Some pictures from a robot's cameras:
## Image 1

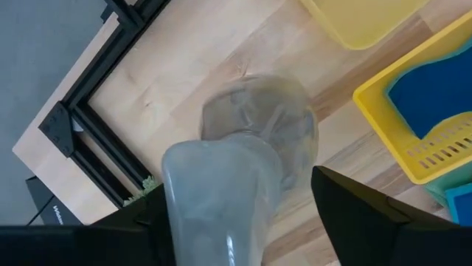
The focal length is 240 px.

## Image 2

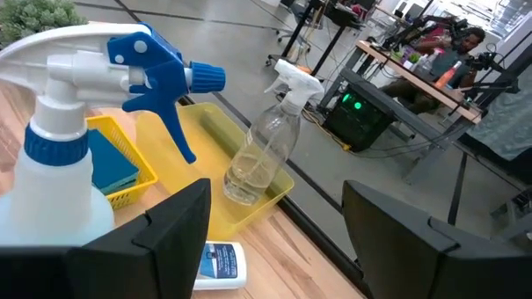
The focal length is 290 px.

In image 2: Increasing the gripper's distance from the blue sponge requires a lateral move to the right.
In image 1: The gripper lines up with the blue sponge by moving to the right.
